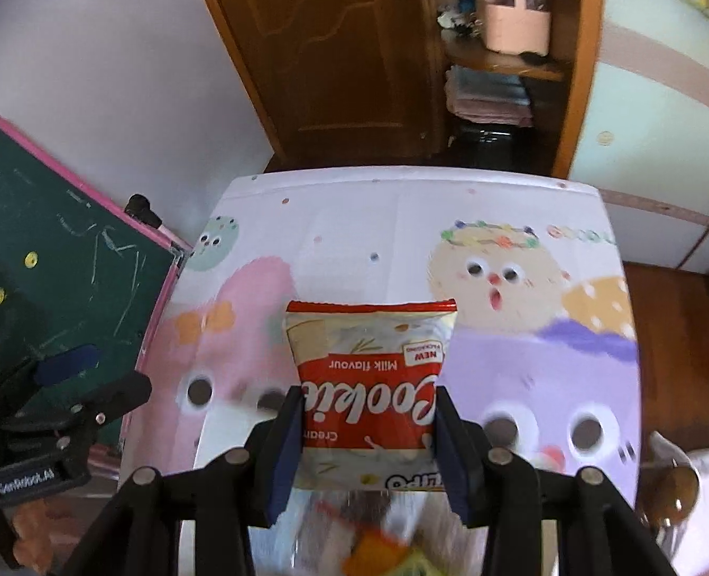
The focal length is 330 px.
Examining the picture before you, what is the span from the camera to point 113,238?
567 millimetres

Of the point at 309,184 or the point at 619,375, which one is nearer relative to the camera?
the point at 619,375

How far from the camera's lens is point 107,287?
0.547 metres

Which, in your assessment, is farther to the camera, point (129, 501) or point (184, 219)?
point (184, 219)

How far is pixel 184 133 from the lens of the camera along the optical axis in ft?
3.346

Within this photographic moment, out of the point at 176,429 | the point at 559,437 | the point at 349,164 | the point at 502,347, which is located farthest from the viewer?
the point at 349,164

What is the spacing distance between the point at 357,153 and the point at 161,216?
1009mm

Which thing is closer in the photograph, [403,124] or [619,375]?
[619,375]

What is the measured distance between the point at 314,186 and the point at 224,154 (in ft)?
3.342

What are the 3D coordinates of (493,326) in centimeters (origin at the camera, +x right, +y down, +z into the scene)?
(15.3, 4.2, 33.3)

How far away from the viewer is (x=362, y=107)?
1330mm

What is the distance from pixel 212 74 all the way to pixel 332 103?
1.898ft

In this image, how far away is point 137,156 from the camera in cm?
83.5

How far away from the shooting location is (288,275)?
0.433 metres

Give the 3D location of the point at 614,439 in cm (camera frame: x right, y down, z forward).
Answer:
(27.6, 15.6, 23.1)

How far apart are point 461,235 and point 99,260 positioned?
0.701m

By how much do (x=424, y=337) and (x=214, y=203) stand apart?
1.356 metres

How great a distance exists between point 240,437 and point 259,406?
0.055 meters

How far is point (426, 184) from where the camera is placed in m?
0.465

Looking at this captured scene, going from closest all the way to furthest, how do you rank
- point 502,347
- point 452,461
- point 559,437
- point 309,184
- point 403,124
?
point 452,461 < point 559,437 < point 502,347 < point 309,184 < point 403,124

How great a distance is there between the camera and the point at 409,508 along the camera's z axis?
0.756ft

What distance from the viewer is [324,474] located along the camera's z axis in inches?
4.16

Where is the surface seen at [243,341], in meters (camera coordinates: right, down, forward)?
(-0.143, 0.067, 0.396)
